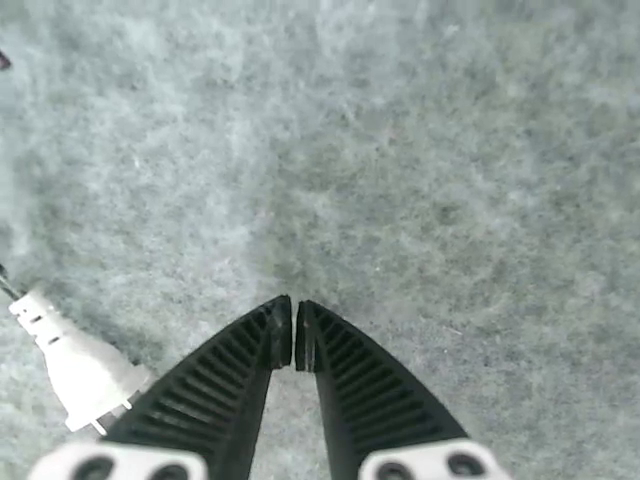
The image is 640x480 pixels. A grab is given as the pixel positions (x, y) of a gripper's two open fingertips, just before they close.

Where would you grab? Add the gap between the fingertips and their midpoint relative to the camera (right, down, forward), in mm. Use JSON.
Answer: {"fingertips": [[41, 411], [114, 310]], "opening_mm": 43, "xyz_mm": [-72, 35, 127]}

